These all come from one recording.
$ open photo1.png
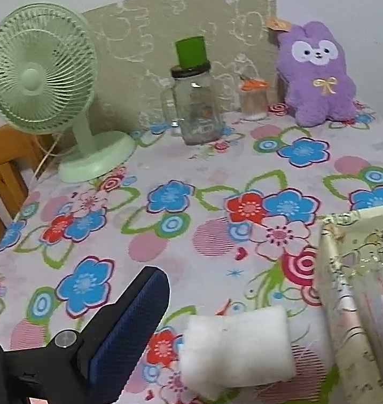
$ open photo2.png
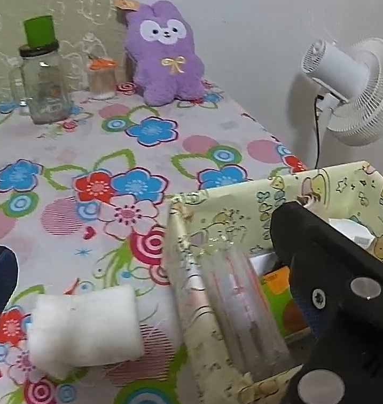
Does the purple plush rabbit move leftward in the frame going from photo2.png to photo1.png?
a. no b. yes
a. no
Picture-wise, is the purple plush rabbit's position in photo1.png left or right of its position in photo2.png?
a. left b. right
b. right
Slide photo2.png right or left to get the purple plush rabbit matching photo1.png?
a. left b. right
b. right
